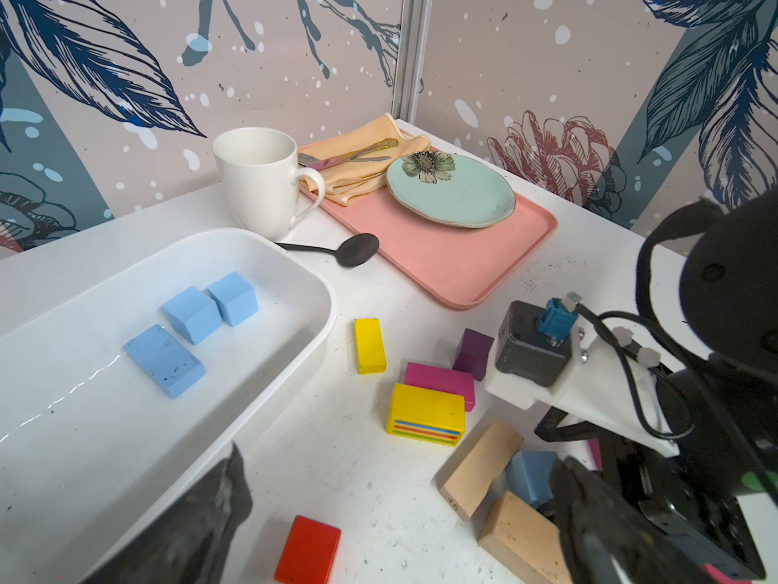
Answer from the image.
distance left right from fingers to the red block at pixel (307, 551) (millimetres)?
Left by 51 millimetres
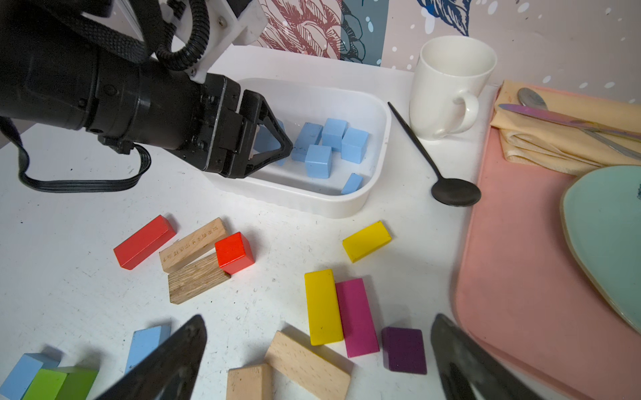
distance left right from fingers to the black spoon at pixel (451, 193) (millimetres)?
Right by 153 millimetres
